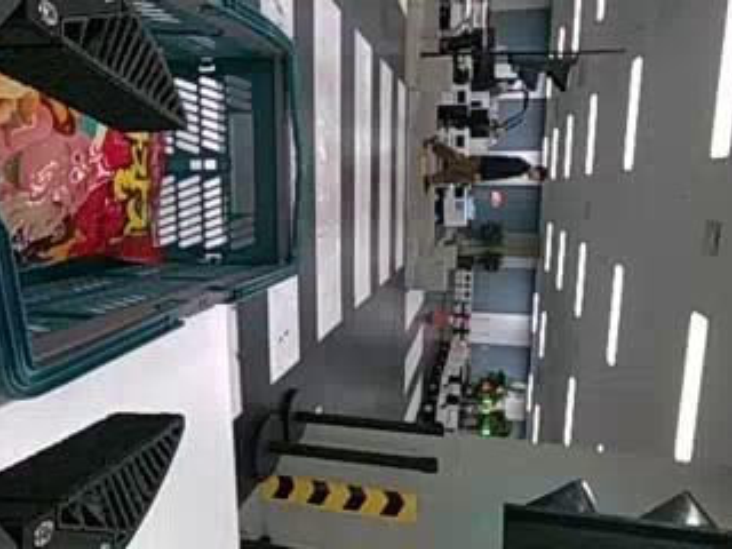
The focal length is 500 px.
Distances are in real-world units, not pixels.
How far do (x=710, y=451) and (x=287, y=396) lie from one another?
2.996m

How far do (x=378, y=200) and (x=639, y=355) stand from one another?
3.158 m

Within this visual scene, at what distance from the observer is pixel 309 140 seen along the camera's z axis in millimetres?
3003

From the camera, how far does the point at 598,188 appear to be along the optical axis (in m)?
7.371

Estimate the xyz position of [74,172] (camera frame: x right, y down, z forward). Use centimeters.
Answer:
(-18.5, -6.5, 31.4)

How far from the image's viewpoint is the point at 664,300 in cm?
447.8

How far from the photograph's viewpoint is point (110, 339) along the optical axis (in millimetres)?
233

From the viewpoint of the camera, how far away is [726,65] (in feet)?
11.225

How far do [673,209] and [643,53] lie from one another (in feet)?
6.968

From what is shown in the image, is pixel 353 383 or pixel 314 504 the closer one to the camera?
pixel 314 504

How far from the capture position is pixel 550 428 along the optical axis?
9.894 metres

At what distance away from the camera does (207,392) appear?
60.5cm

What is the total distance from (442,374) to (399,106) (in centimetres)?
636.5

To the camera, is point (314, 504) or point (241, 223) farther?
point (314, 504)

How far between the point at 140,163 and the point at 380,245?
4.683 metres

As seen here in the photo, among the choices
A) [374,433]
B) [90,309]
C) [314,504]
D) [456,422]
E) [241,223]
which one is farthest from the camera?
[456,422]

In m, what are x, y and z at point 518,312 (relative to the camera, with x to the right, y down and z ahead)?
(3.766, 0.939, 12.270)

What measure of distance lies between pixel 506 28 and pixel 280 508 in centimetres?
1241.6

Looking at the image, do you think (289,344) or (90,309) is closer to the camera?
(90,309)

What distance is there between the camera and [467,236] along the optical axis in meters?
12.530

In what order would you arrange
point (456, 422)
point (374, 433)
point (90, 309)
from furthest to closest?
point (456, 422) → point (374, 433) → point (90, 309)

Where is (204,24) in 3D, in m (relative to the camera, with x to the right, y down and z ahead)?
(-0.113, -0.176, 0.346)

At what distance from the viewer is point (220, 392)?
2.091ft
